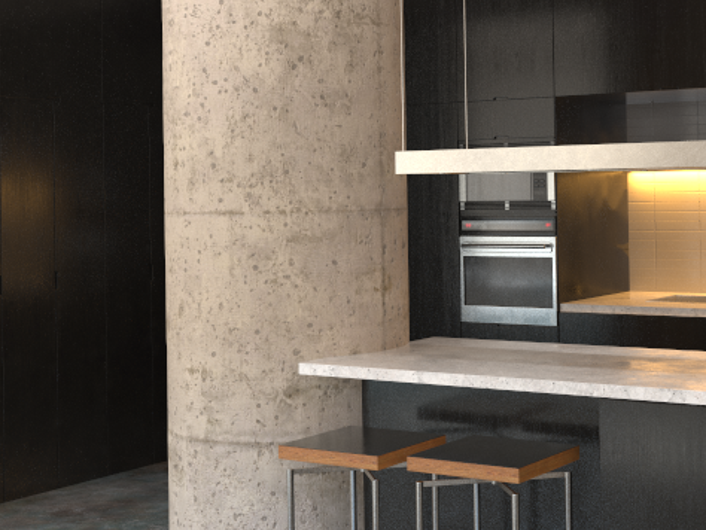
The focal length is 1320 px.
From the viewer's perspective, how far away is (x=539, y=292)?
7.81 meters

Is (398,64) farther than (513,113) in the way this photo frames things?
No

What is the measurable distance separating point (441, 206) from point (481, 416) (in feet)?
10.1

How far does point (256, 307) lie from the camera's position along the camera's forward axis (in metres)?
5.49

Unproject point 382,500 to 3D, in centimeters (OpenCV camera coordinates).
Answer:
(12, 98, 557)

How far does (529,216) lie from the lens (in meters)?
7.81

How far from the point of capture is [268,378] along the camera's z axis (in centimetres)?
550

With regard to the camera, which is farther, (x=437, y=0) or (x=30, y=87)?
(x=437, y=0)

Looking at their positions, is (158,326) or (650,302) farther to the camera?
(158,326)

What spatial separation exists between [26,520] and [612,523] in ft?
11.4

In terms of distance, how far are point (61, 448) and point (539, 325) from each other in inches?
111

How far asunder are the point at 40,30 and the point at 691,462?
460cm

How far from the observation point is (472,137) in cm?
802

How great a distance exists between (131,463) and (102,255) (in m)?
1.27

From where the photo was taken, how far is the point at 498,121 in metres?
7.90

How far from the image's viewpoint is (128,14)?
7938mm

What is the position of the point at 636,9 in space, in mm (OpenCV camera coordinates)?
(1606, -1446, 7321)

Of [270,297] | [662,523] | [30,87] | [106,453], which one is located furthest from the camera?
[106,453]

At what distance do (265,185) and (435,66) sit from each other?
2.96 metres

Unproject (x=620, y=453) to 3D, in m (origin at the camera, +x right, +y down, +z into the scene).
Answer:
(0.92, 0.65, 4.54)

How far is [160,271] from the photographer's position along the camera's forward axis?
8.21 m

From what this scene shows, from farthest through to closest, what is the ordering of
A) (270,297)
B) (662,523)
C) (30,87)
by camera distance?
(30,87) > (270,297) > (662,523)

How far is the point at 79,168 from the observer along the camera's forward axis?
7.67 m
